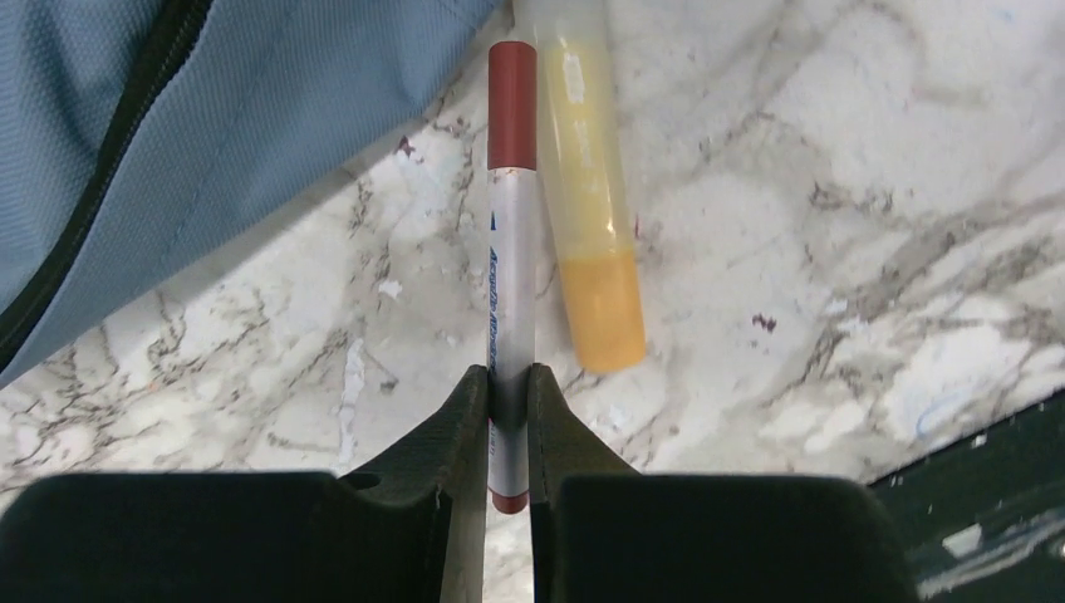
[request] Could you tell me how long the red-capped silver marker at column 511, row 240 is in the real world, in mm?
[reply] I'd say 120 millimetres.
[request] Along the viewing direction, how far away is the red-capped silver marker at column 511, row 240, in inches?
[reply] About 5.3 inches from the camera.
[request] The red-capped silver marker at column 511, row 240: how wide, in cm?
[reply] 1.1 centimetres
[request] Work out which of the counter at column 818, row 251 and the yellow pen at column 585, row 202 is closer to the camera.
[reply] The yellow pen is nearer.
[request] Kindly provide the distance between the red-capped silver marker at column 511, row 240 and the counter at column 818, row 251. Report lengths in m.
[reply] About 0.116 metres apart.
